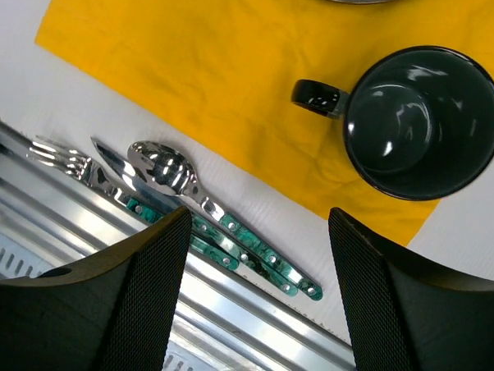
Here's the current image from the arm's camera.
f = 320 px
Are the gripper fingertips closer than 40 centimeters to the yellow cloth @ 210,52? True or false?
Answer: True.
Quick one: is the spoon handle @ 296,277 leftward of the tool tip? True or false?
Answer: False.
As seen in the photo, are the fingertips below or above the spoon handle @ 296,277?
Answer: Above.
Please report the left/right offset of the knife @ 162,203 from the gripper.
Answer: Left by 9.1 centimeters.
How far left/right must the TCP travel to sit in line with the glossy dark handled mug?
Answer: Right by 12.6 centimeters.
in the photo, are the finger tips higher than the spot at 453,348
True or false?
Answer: True.
